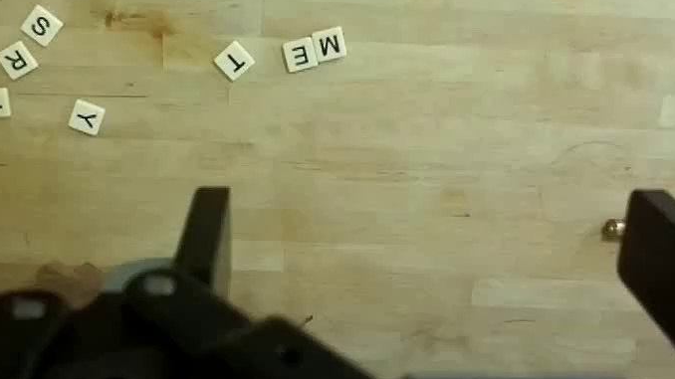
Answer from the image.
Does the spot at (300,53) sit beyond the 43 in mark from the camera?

no

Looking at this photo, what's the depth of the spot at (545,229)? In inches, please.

20.3 in

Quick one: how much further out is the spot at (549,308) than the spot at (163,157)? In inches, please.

2.9 in

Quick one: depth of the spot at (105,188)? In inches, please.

18.6 in

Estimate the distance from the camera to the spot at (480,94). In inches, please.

18.6 in

